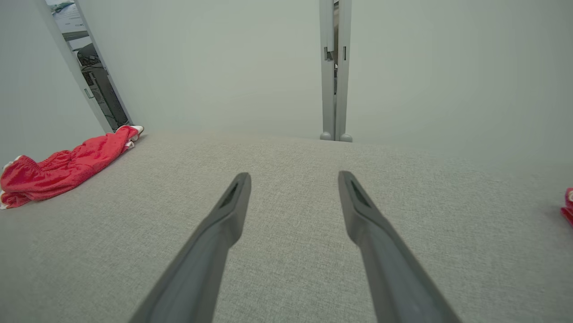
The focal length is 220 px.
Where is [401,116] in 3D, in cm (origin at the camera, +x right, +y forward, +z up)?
(33.6, 63.5, 12.8)

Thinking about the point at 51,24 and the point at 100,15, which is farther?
the point at 100,15

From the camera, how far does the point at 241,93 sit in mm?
794

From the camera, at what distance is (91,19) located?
0.857m

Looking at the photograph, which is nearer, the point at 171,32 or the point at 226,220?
the point at 226,220

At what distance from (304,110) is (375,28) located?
0.989 feet

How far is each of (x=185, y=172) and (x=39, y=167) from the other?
307 mm

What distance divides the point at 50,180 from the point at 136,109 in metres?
0.790

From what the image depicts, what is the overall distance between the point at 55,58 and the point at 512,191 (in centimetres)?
116.6

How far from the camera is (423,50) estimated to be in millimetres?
535

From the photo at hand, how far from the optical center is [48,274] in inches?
9.45

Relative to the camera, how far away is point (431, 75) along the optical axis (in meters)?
0.556

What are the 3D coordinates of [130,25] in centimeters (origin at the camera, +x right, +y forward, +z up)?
(-59.0, 80.8, 51.2)

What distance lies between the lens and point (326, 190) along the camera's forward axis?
29.3cm

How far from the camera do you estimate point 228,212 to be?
8.3cm

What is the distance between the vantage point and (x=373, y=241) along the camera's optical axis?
0.235 ft

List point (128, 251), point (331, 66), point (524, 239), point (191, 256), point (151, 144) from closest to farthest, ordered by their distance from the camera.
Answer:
point (191, 256) < point (524, 239) < point (128, 251) < point (151, 144) < point (331, 66)

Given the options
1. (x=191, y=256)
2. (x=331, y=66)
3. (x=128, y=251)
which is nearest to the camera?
(x=191, y=256)

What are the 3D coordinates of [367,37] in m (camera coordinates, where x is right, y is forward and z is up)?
(0.212, 0.566, 0.321)

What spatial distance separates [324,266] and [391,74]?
0.565 metres

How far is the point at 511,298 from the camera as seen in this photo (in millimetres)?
164

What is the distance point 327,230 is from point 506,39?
61.3cm

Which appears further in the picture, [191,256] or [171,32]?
[171,32]
